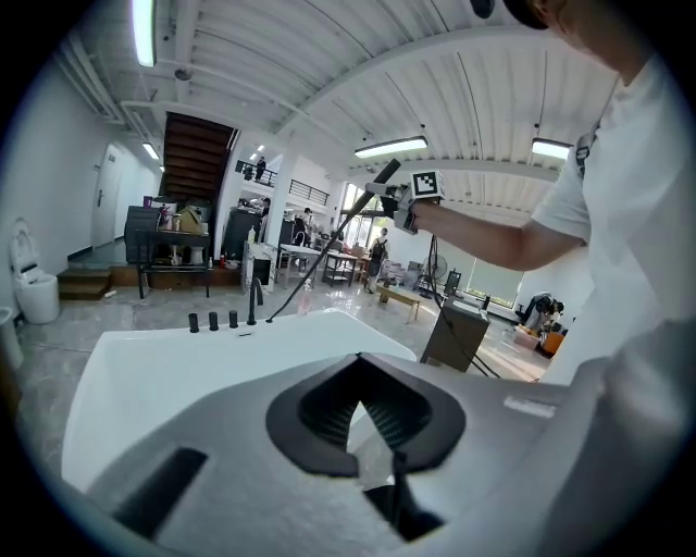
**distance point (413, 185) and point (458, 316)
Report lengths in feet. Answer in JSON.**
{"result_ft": 4.8}

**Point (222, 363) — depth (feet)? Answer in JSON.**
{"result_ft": 2.1}

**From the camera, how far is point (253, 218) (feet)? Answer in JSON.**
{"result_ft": 8.7}

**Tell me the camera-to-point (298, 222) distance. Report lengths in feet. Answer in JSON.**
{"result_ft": 12.3}

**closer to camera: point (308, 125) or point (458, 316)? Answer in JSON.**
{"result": "point (458, 316)"}

